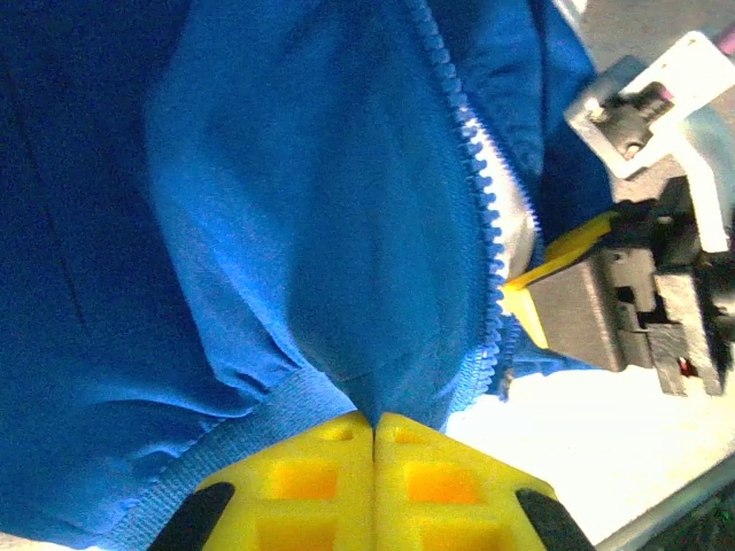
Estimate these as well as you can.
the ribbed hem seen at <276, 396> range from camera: 184 mm
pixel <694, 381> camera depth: 169 mm
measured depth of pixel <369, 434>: 80 mm
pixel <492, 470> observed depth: 68 mm
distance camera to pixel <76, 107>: 156 mm
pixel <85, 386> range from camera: 157 mm
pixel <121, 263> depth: 164 mm
